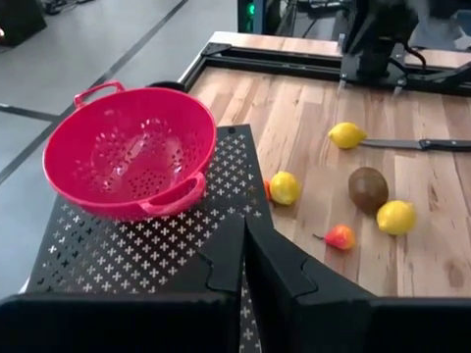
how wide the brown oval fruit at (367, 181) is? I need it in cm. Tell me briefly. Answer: I'd put it at 6.0cm.
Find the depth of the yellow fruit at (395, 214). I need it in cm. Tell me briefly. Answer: It's roughly 40.8cm from the lens.
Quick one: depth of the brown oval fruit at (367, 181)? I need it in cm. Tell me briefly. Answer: 44.0cm, roughly.
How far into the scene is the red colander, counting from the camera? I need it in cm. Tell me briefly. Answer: Roughly 34.2cm.
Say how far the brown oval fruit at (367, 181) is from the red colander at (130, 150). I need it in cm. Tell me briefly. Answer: About 32.0cm apart.
